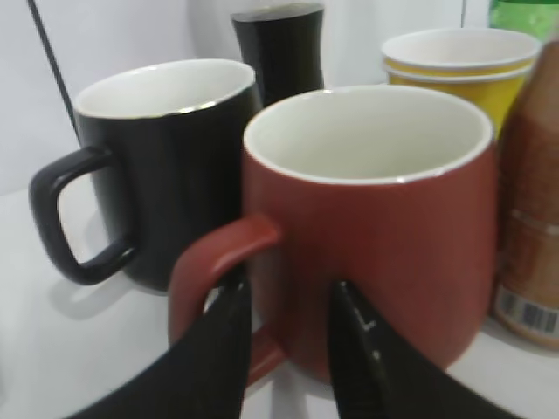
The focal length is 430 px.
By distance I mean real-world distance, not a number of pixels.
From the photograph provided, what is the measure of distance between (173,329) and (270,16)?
0.654 feet

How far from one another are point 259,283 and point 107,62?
0.783 ft

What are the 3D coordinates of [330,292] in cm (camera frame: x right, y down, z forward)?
(1.3, 2.6, 11.4)

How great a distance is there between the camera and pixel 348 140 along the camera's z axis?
0.174 metres

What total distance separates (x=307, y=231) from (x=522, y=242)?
0.081 metres

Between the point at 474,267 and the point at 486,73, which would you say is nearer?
the point at 474,267

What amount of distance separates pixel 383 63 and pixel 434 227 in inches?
5.01

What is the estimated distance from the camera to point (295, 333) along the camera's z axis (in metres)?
0.140

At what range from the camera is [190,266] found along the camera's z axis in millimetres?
119

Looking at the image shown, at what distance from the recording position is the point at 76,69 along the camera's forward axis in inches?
11.89

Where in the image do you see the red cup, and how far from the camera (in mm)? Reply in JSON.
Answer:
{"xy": [376, 236], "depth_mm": 112}

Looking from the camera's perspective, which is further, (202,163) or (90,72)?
(90,72)

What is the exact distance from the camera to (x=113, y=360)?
172mm

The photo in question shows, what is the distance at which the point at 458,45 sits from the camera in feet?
0.769

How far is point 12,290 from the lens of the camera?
0.216 m

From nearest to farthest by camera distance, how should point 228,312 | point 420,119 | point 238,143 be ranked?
point 228,312 → point 420,119 → point 238,143

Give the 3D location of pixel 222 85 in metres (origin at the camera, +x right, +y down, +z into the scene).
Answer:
(-0.029, -0.055, 0.218)

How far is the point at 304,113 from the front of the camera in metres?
0.166
